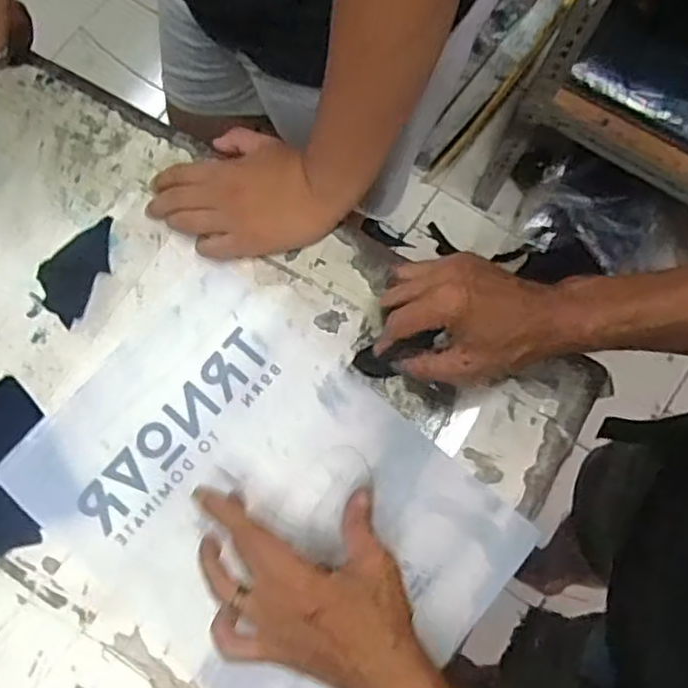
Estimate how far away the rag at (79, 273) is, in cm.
58.2
